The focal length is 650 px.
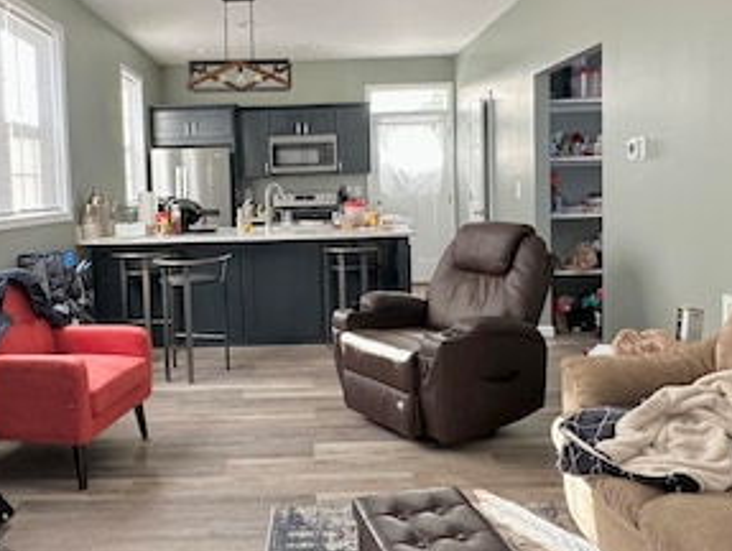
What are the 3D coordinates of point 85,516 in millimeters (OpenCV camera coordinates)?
(-1144, 958, 2594)

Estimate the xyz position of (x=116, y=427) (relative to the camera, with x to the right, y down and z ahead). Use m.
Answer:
(-1.41, 0.83, 3.58)

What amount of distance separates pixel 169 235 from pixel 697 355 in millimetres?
3736

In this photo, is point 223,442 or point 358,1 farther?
point 358,1

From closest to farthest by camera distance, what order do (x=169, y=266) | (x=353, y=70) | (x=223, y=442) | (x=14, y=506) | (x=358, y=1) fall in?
(x=14, y=506), (x=223, y=442), (x=169, y=266), (x=358, y=1), (x=353, y=70)

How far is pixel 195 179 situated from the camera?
7.09m

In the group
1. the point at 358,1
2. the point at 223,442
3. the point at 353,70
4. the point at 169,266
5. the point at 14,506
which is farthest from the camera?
the point at 353,70

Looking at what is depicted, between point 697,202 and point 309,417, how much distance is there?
7.35 ft

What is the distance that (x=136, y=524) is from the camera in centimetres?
254

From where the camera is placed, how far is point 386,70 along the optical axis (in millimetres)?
7862

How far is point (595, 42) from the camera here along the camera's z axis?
4.16 m

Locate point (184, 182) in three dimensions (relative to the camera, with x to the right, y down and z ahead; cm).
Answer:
(-207, -106, 706)

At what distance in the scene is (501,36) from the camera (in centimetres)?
601

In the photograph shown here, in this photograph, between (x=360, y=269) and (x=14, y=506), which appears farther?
(x=360, y=269)

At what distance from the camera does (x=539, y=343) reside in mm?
3435

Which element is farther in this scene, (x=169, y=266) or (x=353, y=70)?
(x=353, y=70)

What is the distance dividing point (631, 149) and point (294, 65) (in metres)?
4.86

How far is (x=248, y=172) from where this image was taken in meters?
7.56

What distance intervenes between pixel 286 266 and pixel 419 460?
8.10ft

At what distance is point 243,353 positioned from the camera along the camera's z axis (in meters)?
5.14

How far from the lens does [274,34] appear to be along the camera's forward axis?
6.21m

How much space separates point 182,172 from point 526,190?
3765 millimetres

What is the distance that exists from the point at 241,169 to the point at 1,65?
398 cm
